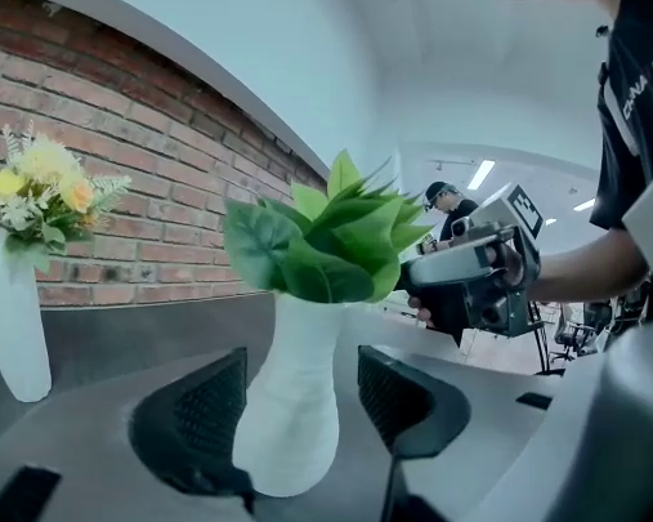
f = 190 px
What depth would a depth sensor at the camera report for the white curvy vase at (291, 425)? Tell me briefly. Close to 4.9 inches.
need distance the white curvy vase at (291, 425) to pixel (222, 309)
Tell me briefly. I'd say 20.9 inches.
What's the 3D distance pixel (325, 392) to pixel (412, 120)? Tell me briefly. Around 84.5 inches.
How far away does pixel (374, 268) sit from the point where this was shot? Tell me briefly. Pixel (374, 268) sits about 4.6 inches away.
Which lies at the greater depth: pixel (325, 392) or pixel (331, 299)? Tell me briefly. Pixel (325, 392) is farther.
